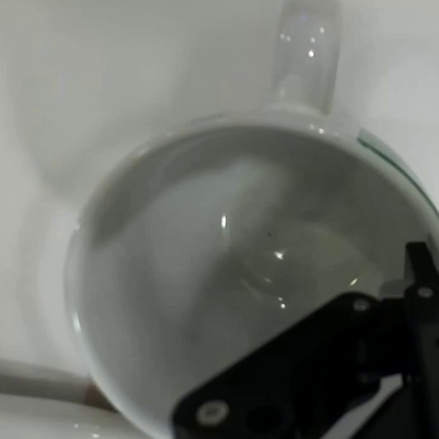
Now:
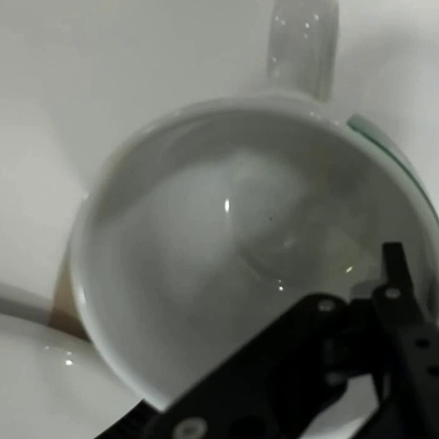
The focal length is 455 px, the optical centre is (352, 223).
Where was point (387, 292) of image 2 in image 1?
on the gripper
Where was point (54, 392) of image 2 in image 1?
out of view
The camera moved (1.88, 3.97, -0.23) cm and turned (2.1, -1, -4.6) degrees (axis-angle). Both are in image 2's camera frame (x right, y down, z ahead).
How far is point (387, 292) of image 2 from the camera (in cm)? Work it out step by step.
Match in image 1: it moves with the camera, so can't triangulate
Estimated depth ~ 12.7 cm
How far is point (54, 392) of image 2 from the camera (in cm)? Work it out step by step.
Match in image 1: out of view, so can't triangulate
Estimated depth ~ 23.5 cm
